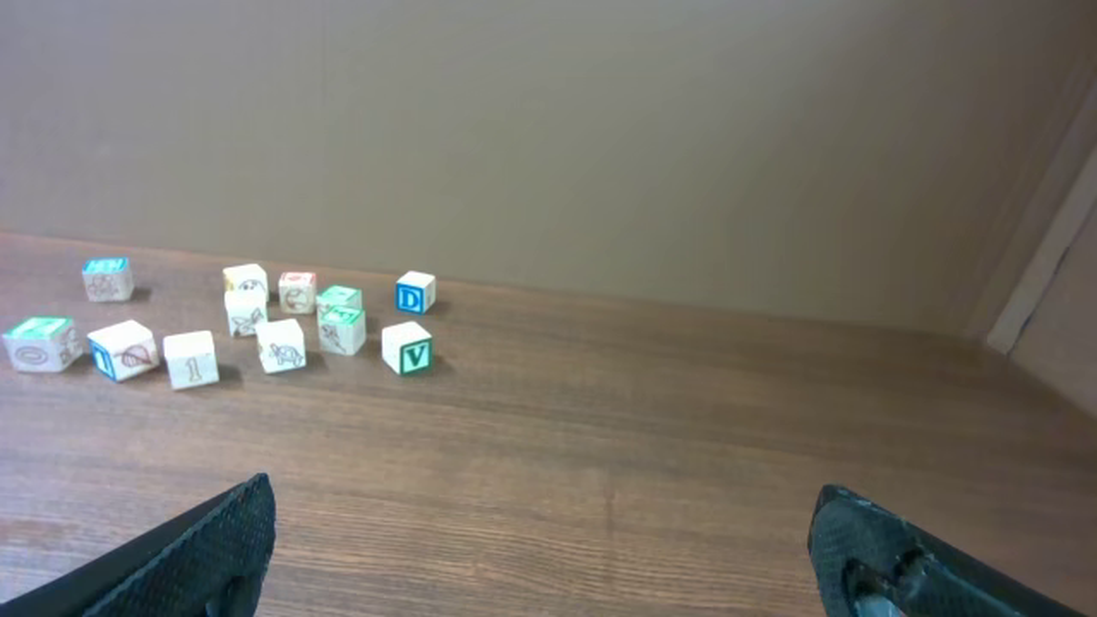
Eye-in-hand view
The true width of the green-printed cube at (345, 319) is 3.7 cm.
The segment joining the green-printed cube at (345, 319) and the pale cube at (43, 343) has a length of 20.3 cm.
